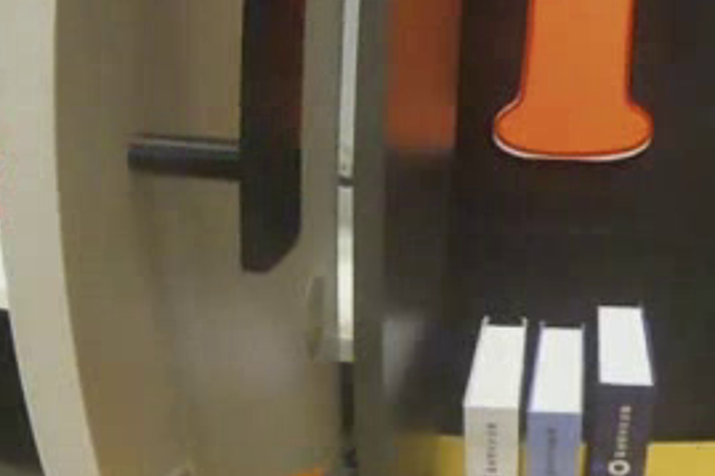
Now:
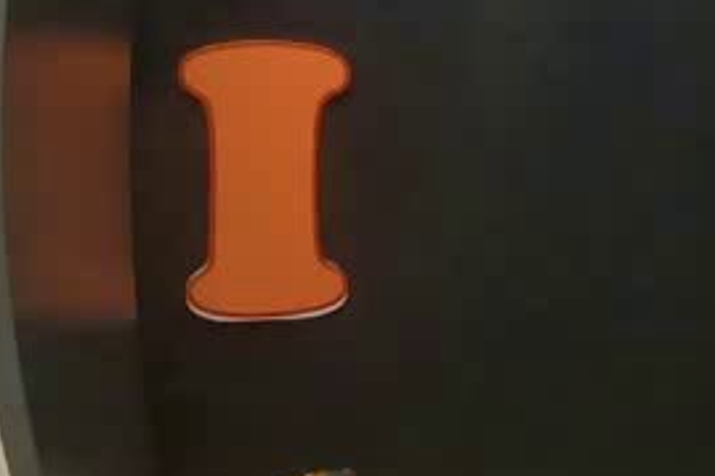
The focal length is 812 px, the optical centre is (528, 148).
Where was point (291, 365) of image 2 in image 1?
[590, 204]
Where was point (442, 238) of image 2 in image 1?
out of view
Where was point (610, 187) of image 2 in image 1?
out of view
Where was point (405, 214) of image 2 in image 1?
out of view
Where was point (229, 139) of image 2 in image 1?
out of view
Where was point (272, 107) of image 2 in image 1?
out of view
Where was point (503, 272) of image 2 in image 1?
out of view
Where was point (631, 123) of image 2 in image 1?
out of view
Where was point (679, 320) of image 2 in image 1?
out of view
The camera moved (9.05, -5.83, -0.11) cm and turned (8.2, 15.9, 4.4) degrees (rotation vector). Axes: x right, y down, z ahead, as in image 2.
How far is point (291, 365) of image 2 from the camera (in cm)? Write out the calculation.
Match in image 1: (590, 204)
Lens distortion: too large to triangulate
Depth ≈ 77.2 cm
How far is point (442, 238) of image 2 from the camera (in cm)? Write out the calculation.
Match in image 1: out of view, so can't triangulate
Depth ≈ 81.5 cm
